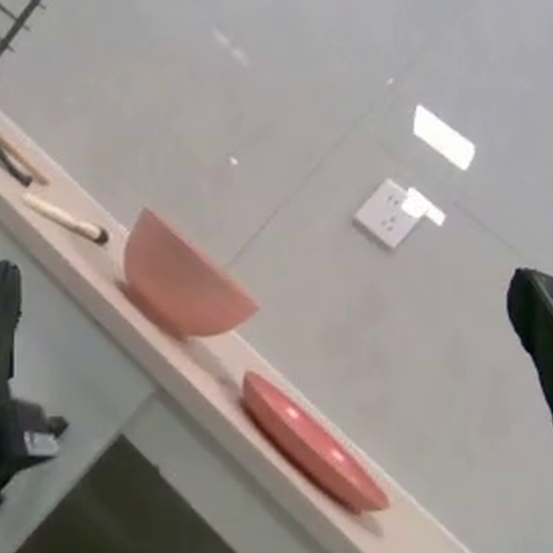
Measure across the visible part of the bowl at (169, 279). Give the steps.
Physical size ≈ 11.9 cm
Endpoints: (127, 244), (228, 330)
Size in the image = √((228 - 127)² + (330 - 244)²) = 133 px
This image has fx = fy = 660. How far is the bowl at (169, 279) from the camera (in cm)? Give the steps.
Distance = focal length · physical size / size in the image = 660 · 11.9 / 133 = 59.1 cm
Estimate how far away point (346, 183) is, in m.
1.07
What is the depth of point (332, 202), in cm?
106.8
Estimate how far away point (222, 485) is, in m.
0.47
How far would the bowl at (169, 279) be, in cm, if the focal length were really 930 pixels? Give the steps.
Distance = focal length · physical size / size in the image = 930 · 11.9 / 133 = 83.2 cm
